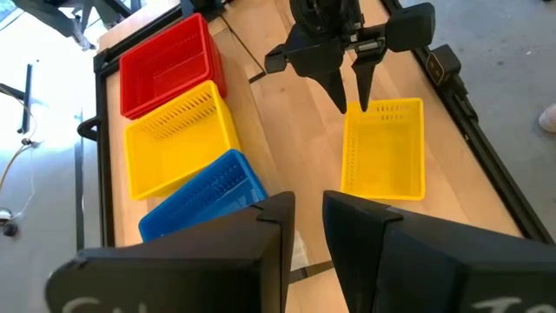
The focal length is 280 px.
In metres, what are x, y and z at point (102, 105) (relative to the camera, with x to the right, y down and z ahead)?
(-0.491, -0.148, 0.768)

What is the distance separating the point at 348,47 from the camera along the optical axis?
302mm

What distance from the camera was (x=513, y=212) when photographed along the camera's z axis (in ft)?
1.255

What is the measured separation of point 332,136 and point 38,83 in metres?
3.086

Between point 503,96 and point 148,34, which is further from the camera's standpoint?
point 503,96

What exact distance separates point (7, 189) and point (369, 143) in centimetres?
280.4

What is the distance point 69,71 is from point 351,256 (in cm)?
303.4

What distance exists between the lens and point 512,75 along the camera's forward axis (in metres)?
1.190

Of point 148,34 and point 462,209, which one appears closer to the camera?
point 462,209

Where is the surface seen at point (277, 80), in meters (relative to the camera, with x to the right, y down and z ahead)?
(-0.006, -0.166, 0.594)

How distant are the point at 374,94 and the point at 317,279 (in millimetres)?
337

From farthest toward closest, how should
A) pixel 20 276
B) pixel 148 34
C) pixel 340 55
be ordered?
pixel 20 276 > pixel 148 34 > pixel 340 55

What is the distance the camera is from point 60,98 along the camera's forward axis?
7.545 feet

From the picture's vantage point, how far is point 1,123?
2379 mm

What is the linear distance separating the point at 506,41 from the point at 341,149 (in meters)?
1.269

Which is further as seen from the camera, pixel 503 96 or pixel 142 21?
pixel 503 96

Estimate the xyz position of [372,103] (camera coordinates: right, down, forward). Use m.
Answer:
(0.146, -0.089, 0.446)

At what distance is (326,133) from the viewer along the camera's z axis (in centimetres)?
51.9

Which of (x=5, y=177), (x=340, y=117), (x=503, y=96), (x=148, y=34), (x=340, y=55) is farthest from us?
(x=5, y=177)

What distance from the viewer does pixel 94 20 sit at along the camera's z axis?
8.138 feet

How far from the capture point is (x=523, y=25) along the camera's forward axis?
4.037 feet

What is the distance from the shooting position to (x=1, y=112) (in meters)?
2.424

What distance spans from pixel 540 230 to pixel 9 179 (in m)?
3.036
